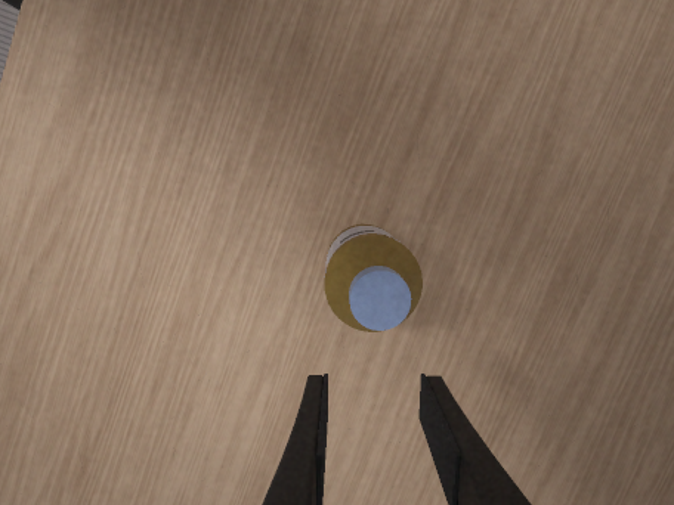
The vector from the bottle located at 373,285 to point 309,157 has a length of fourteen centimetres.
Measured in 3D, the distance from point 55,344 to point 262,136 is twenty-two centimetres.
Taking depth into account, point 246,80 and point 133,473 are thirty-two centimetres apart.
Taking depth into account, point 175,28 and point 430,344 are thirty centimetres apart.
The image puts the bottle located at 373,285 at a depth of twenty centimetres.
